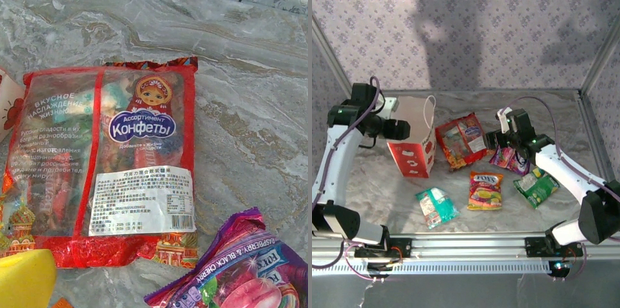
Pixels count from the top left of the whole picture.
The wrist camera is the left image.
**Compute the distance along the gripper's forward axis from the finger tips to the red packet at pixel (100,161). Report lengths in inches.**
Roughly 6.5 inches.

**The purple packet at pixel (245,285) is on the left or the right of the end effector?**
Right.

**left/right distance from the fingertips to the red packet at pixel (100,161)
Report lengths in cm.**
Left: 8.0 centimetres.

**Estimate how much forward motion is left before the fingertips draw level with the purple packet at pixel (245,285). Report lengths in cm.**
Roughly 7.5 centimetres.

